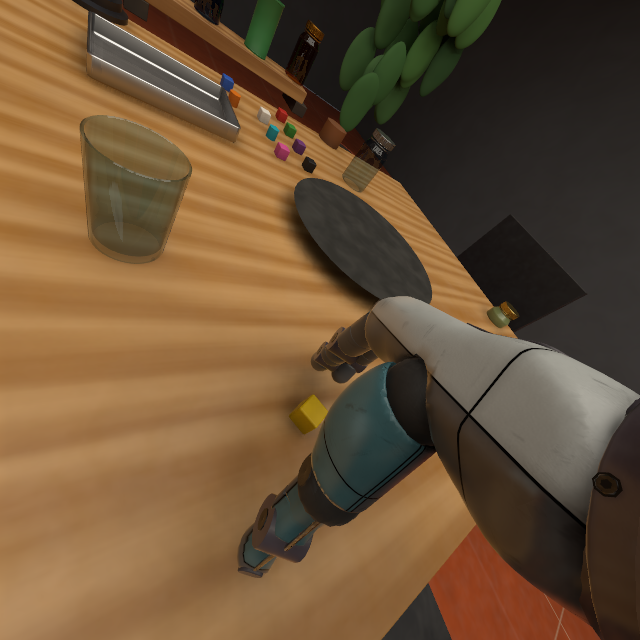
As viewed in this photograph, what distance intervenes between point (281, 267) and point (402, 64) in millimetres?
1896

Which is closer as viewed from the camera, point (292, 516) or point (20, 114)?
point (292, 516)

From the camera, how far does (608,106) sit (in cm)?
281.5

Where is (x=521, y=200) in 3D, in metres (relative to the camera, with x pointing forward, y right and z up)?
(3.370, 2.497, 1.481)

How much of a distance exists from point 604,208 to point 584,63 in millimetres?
1638

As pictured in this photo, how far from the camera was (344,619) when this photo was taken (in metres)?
0.181

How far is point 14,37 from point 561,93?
186.61 inches

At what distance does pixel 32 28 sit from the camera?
34.3cm

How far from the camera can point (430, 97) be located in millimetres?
4298

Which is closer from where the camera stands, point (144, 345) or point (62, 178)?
point (144, 345)

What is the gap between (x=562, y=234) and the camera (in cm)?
307.3

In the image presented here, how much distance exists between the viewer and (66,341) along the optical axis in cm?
18.0

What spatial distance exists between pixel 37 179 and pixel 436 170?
4974 mm

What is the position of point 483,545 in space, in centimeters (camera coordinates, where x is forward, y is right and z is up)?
(126.5, 76.0, -104.8)

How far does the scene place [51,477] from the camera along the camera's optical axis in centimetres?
14.3

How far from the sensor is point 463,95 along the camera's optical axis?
3.916 metres

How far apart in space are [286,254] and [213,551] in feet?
1.033

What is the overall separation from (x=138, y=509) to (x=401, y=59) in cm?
215.0

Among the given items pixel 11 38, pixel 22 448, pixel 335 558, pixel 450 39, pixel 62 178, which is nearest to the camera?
pixel 22 448

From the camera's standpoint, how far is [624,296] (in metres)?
2.711

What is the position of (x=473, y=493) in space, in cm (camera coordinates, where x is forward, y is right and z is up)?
(6.8, 3.8, -4.3)

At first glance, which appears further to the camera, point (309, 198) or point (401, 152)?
point (401, 152)

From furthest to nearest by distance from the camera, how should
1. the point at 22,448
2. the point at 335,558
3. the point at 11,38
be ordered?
the point at 11,38, the point at 335,558, the point at 22,448
